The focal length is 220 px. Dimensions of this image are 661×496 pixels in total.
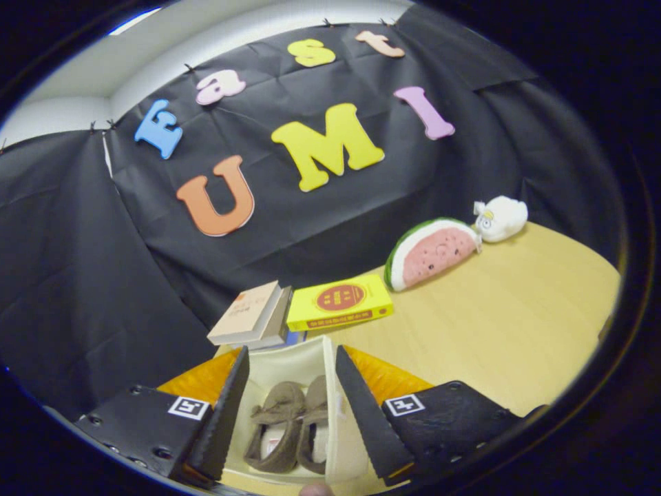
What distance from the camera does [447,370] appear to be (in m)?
0.276

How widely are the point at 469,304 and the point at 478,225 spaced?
13.70 inches

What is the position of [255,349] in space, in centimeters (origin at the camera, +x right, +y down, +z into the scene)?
(-18.7, 30.7, 50.1)

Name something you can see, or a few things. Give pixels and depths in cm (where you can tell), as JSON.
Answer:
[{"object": "white plush toy", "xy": [501, 218]}, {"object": "watermelon plush", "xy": [432, 251], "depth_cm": 56.1}, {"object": "yellow book", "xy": [341, 303], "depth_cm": 55.2}, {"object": "tan book", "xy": [253, 317], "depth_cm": 54.0}, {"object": "tabletop", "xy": [505, 324]}, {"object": "storage box", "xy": [301, 365], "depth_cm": 31.0}]

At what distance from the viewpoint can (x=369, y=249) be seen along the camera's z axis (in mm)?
874

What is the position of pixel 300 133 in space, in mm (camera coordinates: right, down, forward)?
(-98, -505, 744)

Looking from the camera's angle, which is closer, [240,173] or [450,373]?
[450,373]

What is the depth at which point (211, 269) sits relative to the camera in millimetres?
849

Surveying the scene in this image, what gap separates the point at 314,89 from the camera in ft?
2.229

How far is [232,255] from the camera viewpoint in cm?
85.7

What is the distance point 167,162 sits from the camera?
738 millimetres

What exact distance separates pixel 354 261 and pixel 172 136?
1.059m

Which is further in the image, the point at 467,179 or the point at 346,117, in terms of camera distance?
the point at 467,179

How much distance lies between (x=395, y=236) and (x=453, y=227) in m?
0.324

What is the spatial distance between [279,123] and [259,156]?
17.4 centimetres

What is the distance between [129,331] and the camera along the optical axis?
1.824 feet

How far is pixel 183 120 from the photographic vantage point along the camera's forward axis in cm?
67.9

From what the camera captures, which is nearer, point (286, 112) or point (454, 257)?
point (454, 257)
